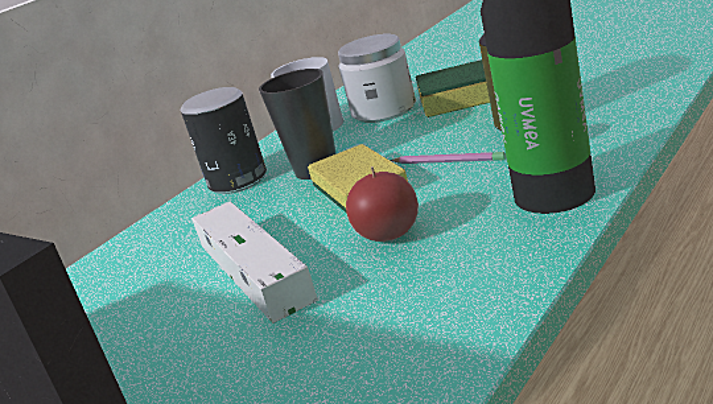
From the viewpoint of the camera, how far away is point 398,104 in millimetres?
1030

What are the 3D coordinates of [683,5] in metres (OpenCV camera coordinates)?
(0.485, -0.291, 1.170)

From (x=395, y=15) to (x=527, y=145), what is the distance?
3.541 ft

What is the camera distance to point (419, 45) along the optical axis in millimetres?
1319

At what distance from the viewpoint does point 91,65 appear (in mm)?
1145

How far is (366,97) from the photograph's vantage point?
1023mm

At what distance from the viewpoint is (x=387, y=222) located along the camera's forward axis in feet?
2.361

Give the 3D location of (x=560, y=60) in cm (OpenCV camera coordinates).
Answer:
(17.1, -11.9, 66.4)

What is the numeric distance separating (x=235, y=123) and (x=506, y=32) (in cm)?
37.2

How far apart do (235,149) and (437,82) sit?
0.276 metres

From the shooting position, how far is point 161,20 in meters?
1.234

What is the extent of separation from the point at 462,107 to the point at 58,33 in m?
0.562

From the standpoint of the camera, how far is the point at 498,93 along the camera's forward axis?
70.0cm

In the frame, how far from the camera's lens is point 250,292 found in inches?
27.79

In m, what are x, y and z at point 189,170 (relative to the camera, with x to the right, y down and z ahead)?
(-0.271, -0.050, 1.303)

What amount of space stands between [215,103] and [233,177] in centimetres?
9.0

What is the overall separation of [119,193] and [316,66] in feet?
1.202

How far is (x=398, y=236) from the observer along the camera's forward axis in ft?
2.426
